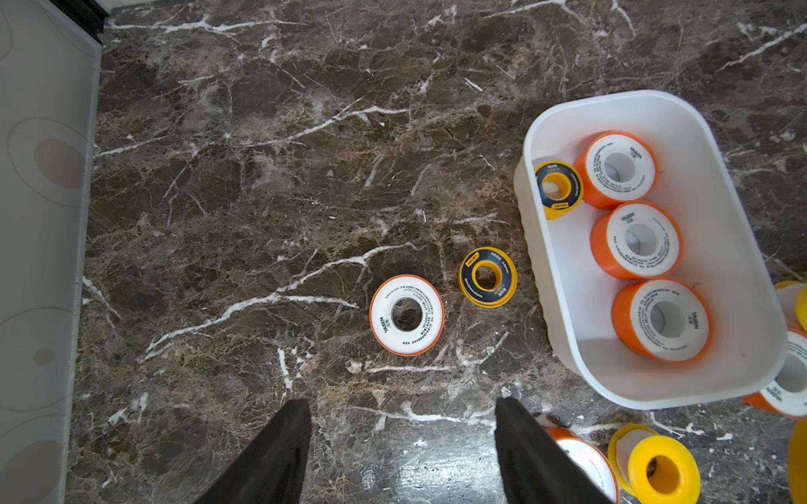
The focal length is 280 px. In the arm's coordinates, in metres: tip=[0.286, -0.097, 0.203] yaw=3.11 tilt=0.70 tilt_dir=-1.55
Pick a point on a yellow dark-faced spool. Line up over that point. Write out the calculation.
Yellow dark-faced spool: pixel (489, 298)
Spot straight below the gripper: (408, 354)
Offset right in the image ≈ 0.079 m
Offset up in the image ≈ 0.048 m
Image right, in the arm's axes = (cos(yaw), sin(yaw)) = (cos(3.11), sin(3.11)) = (-1.000, 0.032)
Image up, in the arm's axes = (-sin(yaw), cos(yaw)) = (-0.032, -1.000)
Move = offset right * image right + offset up * image up = 0.079 * (-1.000, 0.032) + 0.048 * (-0.032, -1.000) = (-0.081, -0.045) m
Goal = tip + move = (0.286, -0.097) + (-0.081, -0.045) = (0.205, -0.142) m
Length of the move = sqrt((-0.081)^2 + (-0.045)^2) = 0.093 m
Lined up before the move (within 0.02 m)? 0.093 >= 0.02, so no
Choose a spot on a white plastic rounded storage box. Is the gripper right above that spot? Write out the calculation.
White plastic rounded storage box: pixel (721, 268)
Spot straight below the gripper: (408, 354)
Offset right in the image ≈ 0.275 m
Offset up in the image ≈ 0.068 m
Image right, in the arm's axes = (cos(yaw), sin(yaw)) = (cos(3.11), sin(3.11)) = (-1.000, 0.032)
Image up, in the arm's axes = (-sin(yaw), cos(yaw)) = (-0.032, -1.000)
Move = offset right * image right + offset up * image up = 0.275 * (-1.000, 0.032) + 0.068 * (-0.032, -1.000) = (-0.277, -0.059) m
Goal = tip + move = (0.286, -0.097) + (-0.277, -0.059) = (0.009, -0.156) m
Length of the move = sqrt((-0.277)^2 + (-0.059)^2) = 0.283 m
Lined up (within 0.02 m)? 0.283 >= 0.02, so no
